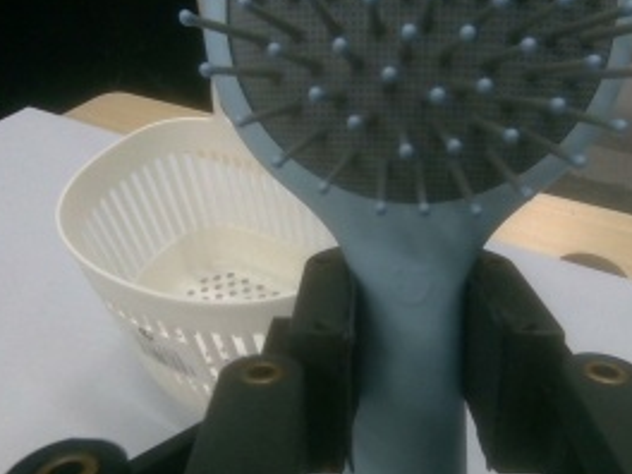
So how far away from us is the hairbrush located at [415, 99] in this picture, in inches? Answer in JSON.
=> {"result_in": 3.1}
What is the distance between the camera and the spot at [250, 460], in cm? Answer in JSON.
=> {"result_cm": 5.5}
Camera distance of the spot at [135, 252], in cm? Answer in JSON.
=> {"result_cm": 29.8}
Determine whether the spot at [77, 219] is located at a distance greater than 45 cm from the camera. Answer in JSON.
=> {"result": false}
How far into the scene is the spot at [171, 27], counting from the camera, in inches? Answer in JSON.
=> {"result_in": 60.1}
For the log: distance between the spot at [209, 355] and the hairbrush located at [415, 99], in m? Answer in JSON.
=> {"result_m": 0.157}
